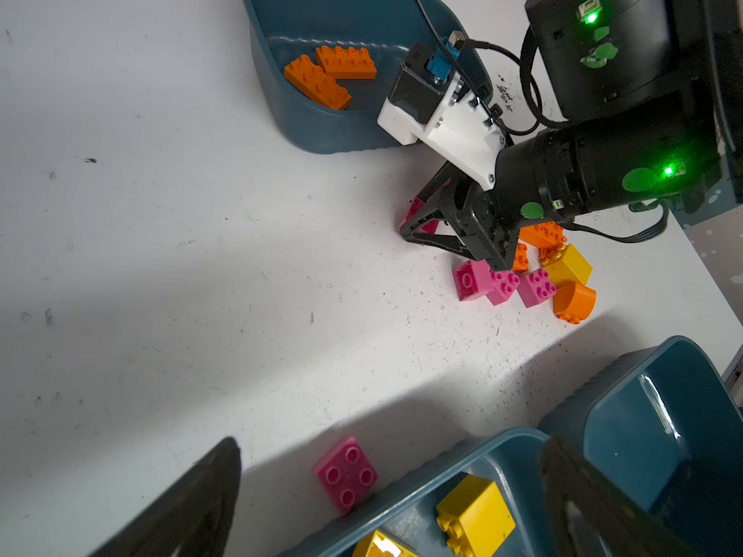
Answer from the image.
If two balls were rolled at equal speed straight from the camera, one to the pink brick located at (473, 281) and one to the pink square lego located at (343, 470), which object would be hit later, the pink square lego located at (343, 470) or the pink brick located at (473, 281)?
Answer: The pink brick
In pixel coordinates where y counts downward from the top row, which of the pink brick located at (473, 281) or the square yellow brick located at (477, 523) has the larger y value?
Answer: The square yellow brick
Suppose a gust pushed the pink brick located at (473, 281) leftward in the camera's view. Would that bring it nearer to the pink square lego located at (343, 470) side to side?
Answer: Yes
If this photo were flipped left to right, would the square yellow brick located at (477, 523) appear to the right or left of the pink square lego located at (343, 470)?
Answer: Left
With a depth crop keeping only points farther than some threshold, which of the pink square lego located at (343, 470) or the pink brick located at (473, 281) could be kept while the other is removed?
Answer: The pink brick
